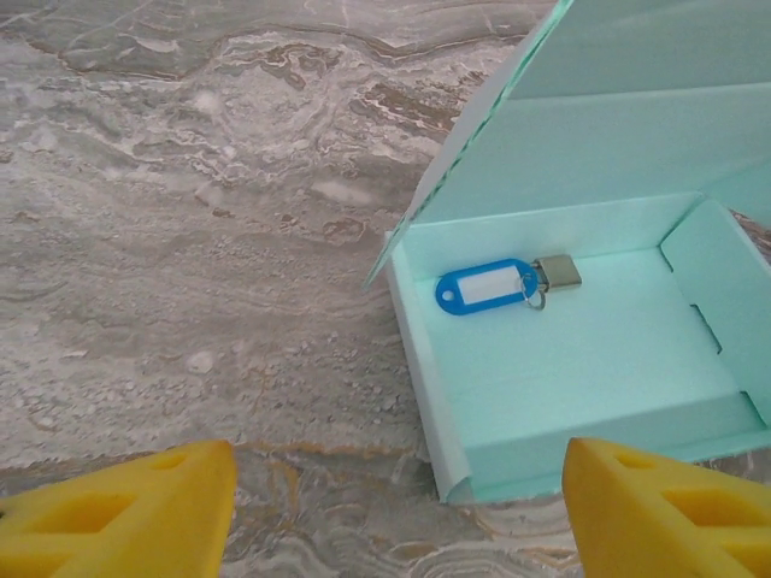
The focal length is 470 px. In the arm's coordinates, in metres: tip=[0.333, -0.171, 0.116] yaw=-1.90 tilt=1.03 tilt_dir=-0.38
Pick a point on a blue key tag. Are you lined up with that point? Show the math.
Blue key tag: pixel (488, 288)
Spot straight below the gripper: (375, 529)
Error right in the image ≈ 0.050 m
Error up in the image ≈ 0.103 m
Image right, in the arm's axes = (cos(yaw), sin(yaw)) = (cos(-1.90), sin(-1.90)) = (-0.323, -0.946)
Image up, in the arm's axes = (-sin(yaw), cos(yaw)) = (0.946, -0.323)
Move = error right · image right + error up · image up = 0.050 · (-0.323, -0.946) + 0.103 · (0.946, -0.323) = (0.081, -0.081) m
New position = tip + move = (0.333, -0.171) + (0.081, -0.081) = (0.414, -0.252) m
Length of the move = √(0.081² + (-0.081)²) = 0.115 m
Lined up (within 0.02 m)? 0.115 ≥ 0.02, so no
